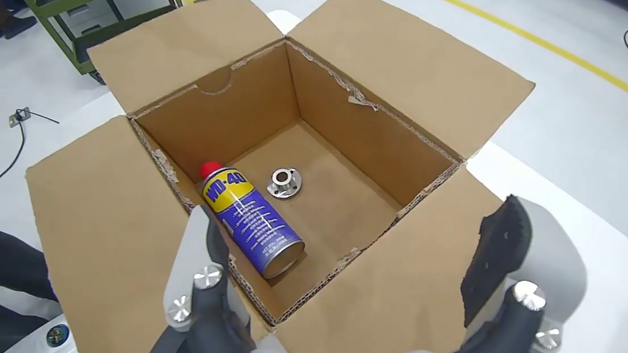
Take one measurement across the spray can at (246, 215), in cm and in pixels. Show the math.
Physical size ≈ 6.0 cm
Edges: (228, 231), (266, 200)
Size in the image = √((266 − 228)² + (231 − 200)²) = 49 px
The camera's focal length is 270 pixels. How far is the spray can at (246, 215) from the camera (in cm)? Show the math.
Depth = focal length × physical size ÷ size in the image = 270 × 6.0 ÷ 49 = 33.1 cm
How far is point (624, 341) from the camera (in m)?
0.328
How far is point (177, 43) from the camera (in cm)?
35.1
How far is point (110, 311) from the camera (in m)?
0.203
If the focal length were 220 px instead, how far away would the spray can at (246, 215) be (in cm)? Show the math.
Depth = focal length × physical size ÷ size in the image = 220 × 6.0 ÷ 49 = 26.9 cm
